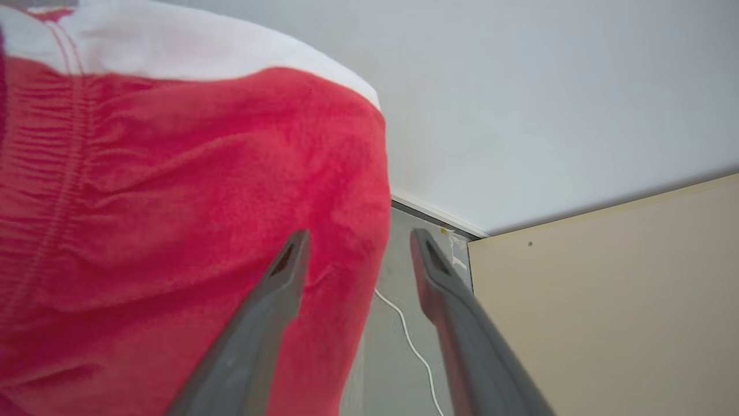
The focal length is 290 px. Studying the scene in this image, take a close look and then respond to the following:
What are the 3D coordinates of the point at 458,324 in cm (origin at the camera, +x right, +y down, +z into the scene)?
(2.2, 2.4, 7.0)

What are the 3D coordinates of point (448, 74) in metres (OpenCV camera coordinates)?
(0.110, -0.220, 0.397)

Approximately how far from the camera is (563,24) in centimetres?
30.9

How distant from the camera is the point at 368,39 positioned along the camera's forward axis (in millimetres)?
344

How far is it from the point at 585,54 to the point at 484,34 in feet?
0.431

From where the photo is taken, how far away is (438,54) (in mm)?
366

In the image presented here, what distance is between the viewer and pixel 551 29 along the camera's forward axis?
31.7 centimetres

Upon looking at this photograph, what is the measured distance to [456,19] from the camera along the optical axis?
323 mm

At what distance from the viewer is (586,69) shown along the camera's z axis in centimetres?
35.9

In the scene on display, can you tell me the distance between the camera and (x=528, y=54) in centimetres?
35.0

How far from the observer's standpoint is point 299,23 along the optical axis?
329mm

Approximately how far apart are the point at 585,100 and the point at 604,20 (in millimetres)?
127
